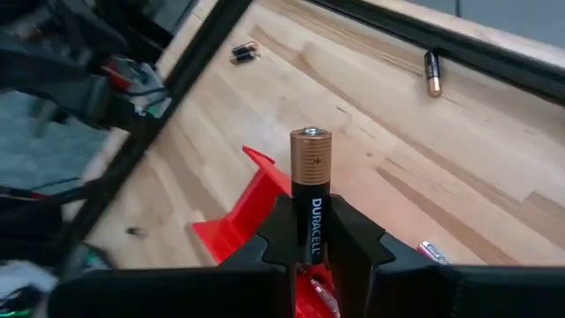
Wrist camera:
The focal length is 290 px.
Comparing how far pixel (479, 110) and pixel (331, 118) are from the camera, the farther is pixel (331, 118).
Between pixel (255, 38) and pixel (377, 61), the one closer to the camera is pixel (377, 61).
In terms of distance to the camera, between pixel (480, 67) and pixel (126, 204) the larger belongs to pixel (126, 204).
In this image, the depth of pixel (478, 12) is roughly 0.31 m.
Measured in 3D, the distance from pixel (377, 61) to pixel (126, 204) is 0.54 m.
